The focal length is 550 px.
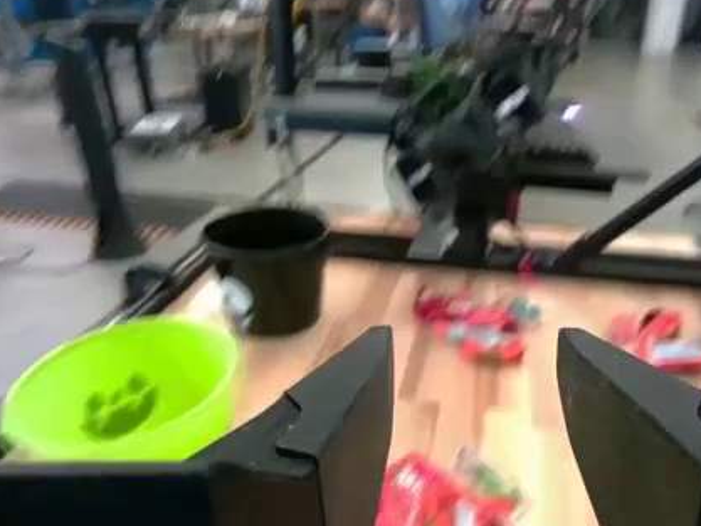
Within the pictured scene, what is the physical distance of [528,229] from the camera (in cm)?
86.2

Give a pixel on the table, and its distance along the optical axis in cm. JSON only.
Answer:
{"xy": [474, 427], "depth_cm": 49.6}

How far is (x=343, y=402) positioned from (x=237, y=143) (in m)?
4.726

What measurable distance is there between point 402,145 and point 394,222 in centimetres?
29.2

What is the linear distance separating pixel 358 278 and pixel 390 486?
0.364 m

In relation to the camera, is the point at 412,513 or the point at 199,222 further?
the point at 199,222

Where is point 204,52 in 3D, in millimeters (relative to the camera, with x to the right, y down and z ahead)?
(-1226, -1793, 4821)

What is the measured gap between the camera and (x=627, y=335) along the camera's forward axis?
59.6 centimetres

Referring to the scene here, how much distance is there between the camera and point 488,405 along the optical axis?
52.2 centimetres

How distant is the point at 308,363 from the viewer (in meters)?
0.600

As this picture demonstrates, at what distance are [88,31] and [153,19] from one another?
0.542 metres

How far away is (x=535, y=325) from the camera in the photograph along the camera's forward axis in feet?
2.093

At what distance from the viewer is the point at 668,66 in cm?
500.2

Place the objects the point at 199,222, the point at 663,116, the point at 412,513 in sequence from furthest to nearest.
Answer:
the point at 663,116, the point at 199,222, the point at 412,513

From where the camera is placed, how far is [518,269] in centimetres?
74.6

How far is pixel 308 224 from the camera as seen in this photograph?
68.6 cm

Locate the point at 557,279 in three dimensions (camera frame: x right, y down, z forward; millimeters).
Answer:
(289, 24, 731)

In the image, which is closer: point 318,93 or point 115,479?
point 115,479
